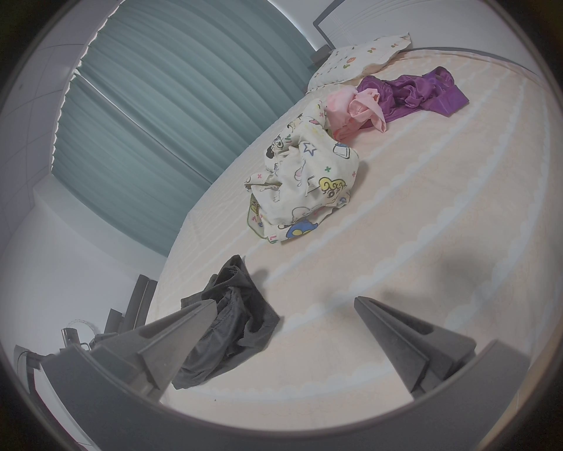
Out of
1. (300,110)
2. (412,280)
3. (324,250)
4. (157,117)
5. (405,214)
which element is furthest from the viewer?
(157,117)

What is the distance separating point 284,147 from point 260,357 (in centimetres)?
30.0

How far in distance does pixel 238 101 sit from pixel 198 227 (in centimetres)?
122.5

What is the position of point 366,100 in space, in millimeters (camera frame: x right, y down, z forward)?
(146, -215, 192)

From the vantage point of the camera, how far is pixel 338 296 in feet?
0.475

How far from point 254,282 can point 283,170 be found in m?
0.181

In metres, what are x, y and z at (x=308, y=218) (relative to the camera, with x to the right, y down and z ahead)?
(0.040, -0.011, 0.220)

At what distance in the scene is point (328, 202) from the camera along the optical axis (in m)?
0.193

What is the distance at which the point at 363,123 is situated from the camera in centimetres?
24.8

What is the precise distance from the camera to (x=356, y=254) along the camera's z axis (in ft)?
0.516

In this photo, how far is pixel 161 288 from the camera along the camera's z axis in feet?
2.189

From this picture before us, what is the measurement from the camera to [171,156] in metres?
1.296

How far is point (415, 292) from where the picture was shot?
0.320 ft

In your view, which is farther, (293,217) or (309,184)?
(293,217)

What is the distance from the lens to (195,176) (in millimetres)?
1493

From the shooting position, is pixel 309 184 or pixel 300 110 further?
pixel 300 110

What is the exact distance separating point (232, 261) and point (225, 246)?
0.125 metres

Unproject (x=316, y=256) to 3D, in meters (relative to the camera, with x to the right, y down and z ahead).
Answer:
(0.046, 0.039, 0.192)

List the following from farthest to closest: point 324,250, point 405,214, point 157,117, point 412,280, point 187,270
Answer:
point 157,117 > point 187,270 > point 324,250 > point 405,214 > point 412,280

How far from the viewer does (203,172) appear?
1491mm

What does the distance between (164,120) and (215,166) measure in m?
0.726

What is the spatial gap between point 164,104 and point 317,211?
177.0 cm

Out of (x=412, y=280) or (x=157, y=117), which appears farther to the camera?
(x=157, y=117)
